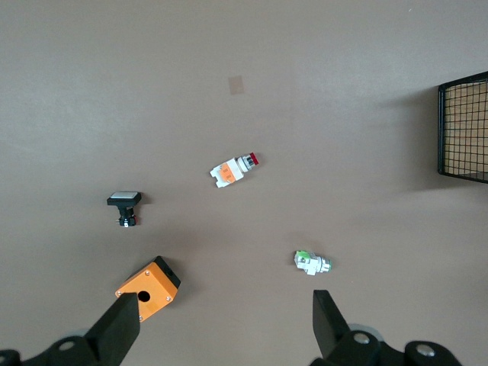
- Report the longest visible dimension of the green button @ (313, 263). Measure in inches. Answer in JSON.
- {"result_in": 2.7}
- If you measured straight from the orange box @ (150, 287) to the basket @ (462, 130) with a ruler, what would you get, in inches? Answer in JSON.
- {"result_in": 23.7}
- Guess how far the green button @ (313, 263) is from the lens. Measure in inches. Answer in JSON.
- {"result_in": 20.6}
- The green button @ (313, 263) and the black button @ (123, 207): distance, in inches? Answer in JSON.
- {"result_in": 13.7}
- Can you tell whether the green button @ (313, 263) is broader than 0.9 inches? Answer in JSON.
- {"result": true}
